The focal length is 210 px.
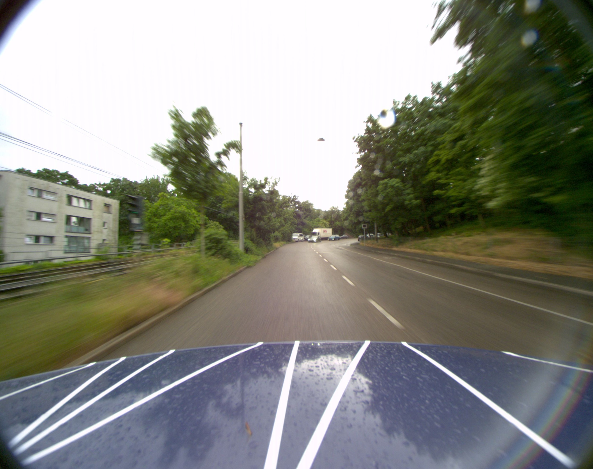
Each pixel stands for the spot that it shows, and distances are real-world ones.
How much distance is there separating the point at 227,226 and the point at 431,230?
4167cm

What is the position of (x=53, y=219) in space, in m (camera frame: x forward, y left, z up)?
(25.84, 30.27, 2.20)

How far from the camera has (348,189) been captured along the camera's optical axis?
25.8 metres

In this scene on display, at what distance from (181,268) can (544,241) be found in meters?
15.0

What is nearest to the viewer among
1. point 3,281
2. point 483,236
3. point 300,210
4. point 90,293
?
point 90,293

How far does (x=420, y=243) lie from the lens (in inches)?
711

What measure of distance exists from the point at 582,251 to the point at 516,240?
158 inches

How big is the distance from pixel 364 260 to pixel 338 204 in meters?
61.9

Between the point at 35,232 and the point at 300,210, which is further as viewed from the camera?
the point at 300,210

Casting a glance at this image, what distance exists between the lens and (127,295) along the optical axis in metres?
4.45

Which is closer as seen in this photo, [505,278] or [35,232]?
[505,278]

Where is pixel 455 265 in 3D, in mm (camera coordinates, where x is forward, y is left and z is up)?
(10534, -7987, -1450)

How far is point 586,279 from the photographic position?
635 centimetres

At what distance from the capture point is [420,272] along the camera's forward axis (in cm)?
942

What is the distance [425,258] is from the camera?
13.6 meters

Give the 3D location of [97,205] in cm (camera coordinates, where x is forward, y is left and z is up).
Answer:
(3123, 2996, 474)

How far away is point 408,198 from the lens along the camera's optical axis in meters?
16.5

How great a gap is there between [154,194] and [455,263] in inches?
2374

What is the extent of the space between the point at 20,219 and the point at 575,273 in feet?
138

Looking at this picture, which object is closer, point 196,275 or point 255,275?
point 196,275

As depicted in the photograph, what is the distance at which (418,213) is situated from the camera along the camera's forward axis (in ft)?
60.1

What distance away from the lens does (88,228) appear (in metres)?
30.3

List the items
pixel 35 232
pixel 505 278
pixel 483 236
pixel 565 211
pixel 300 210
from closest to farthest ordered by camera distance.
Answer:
pixel 565 211 → pixel 505 278 → pixel 483 236 → pixel 35 232 → pixel 300 210
